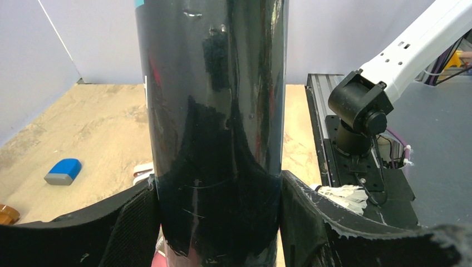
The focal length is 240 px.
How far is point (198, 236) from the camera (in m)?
0.104
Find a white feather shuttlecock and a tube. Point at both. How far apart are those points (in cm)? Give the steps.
White feather shuttlecock: at (348, 196), depth ≈ 33.4 cm
Tube: at (214, 41), depth ≈ 7.9 cm
Offset in the image plane ≈ 19.8 cm
Depth offset = 33.4 − 7.9 = 25.5 cm
Distance = √(offset in the image plane² + depth offset²) = √(19.8² + 25.5²) = 32.3 cm
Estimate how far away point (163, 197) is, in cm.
10.7
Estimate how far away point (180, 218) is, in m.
0.105
